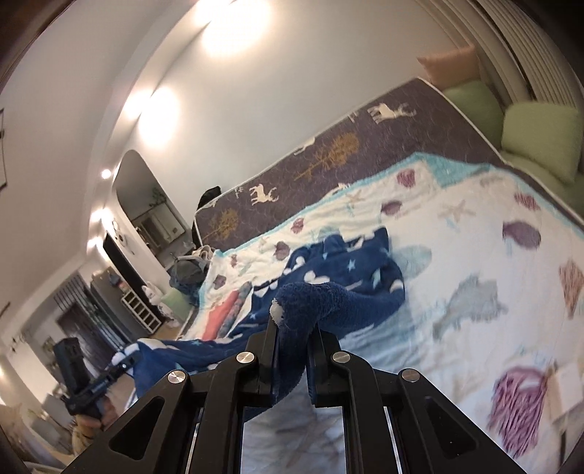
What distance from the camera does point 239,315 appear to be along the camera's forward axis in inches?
30.03

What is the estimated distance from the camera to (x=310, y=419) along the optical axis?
228 mm

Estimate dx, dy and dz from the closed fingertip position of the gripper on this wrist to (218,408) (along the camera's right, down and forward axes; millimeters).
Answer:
(-24, 10, -75)

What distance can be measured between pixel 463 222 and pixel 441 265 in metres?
0.17

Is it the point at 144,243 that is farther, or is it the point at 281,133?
the point at 144,243

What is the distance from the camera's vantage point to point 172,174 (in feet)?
5.99

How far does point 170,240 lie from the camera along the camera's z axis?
371.1 cm

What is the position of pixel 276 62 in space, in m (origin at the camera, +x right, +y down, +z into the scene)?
(-0.116, -1.305, 1.105)

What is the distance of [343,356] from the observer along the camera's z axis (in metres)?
0.08

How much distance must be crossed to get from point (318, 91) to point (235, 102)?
0.61m

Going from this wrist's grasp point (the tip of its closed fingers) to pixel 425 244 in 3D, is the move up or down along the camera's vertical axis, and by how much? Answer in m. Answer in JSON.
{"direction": "up", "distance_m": 0.061}

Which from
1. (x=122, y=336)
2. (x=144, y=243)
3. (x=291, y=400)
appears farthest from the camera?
(x=122, y=336)

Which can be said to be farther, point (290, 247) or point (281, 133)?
point (281, 133)

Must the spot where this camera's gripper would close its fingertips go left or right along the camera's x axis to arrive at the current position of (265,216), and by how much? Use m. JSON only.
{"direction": "left", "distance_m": 0.177}

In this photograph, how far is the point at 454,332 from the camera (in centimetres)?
22.5

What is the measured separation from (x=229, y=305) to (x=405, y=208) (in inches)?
29.74

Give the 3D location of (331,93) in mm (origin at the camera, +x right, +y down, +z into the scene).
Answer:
(241, -1023, 1138)

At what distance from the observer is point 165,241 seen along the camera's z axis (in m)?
3.65

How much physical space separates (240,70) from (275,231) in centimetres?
123.4

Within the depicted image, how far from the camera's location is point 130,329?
131.98 inches

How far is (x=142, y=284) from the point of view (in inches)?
126.92

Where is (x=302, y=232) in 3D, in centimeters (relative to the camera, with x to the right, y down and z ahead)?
(4.1, -11.1, 105.2)

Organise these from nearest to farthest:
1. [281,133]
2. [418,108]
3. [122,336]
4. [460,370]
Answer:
[460,370] < [418,108] < [281,133] < [122,336]

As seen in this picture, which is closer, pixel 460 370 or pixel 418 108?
pixel 460 370

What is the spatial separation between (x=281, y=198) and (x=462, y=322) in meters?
1.23

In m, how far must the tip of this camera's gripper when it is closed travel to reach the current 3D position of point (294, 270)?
0.46

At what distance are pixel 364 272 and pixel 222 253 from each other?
1.27 m
